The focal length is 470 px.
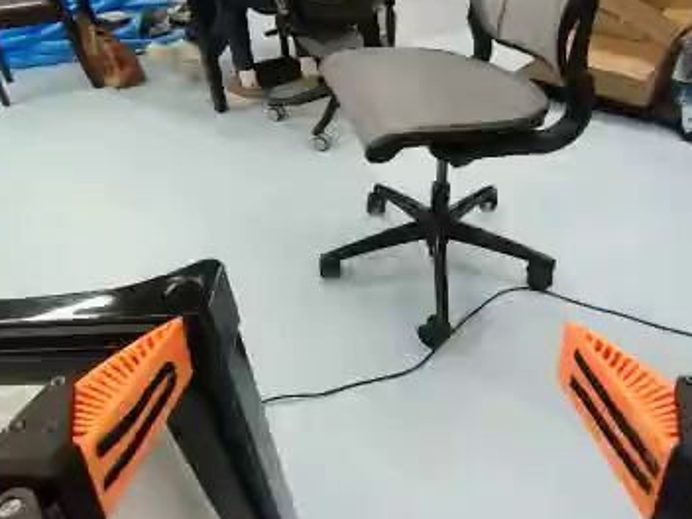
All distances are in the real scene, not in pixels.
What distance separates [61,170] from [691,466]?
221.7 centimetres

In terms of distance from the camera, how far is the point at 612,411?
141 mm

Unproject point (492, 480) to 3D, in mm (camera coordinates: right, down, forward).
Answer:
(282, 423, 910)

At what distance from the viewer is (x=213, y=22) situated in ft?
6.880

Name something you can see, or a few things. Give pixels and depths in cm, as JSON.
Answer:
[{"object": "office chair", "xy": [457, 93], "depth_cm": 96.2}]

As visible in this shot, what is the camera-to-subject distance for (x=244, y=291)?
1347 millimetres

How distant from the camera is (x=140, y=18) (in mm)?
3064

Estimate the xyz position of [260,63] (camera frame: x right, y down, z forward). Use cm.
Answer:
(-42.5, -97.7, 231.7)

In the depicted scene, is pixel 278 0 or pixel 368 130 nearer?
pixel 368 130

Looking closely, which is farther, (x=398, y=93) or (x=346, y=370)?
(x=346, y=370)

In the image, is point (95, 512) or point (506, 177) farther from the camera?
point (506, 177)

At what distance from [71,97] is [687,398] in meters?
2.945

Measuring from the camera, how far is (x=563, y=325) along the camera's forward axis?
3.857 feet

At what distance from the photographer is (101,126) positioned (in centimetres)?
220.5

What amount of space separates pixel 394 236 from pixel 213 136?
116.3cm

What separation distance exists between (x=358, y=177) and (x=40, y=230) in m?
1.096

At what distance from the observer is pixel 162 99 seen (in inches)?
95.23

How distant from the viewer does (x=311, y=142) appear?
199.2 centimetres
